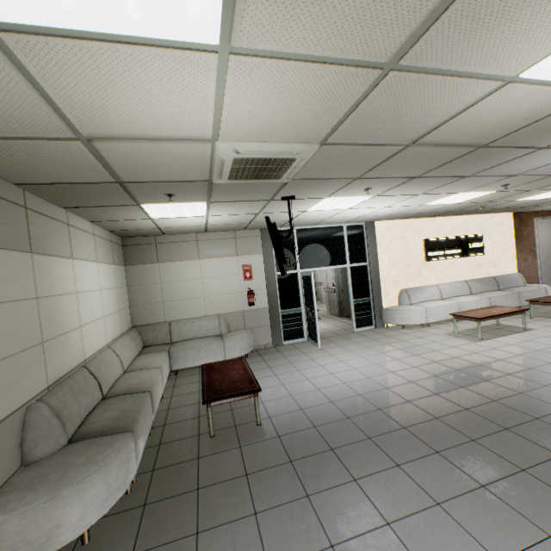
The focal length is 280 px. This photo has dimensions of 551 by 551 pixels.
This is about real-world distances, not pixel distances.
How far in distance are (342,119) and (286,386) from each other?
4327 mm

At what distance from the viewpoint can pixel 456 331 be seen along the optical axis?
23.1 feet

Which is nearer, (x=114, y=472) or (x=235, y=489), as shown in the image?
(x=114, y=472)

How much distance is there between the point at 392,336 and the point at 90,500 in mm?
7011

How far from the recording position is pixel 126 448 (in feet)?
9.06

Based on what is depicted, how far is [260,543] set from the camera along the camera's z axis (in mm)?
2176

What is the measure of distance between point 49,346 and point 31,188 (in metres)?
1.77

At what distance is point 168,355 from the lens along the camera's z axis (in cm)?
598

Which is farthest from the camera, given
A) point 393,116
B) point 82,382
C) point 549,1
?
point 82,382

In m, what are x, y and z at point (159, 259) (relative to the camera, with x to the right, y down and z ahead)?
(-2.92, -0.40, 6.95)

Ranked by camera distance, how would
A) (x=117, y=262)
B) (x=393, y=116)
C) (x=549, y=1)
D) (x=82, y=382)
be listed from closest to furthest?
(x=549, y=1) → (x=393, y=116) → (x=82, y=382) → (x=117, y=262)

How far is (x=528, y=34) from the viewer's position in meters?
1.52

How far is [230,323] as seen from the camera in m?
7.40

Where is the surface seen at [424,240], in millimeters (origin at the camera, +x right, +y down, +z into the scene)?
(4850, -1132, 8945)

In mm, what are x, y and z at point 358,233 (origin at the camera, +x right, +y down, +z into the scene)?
(2552, -1282, 8461)

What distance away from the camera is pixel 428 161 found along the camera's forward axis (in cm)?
347

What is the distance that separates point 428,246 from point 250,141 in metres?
8.34

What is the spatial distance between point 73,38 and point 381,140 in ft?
8.06

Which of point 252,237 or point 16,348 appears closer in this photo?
point 16,348

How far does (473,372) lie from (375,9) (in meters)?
5.45

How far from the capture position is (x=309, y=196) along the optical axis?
4.61 m

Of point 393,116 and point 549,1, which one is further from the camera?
point 393,116

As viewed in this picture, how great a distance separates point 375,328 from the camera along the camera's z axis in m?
8.51
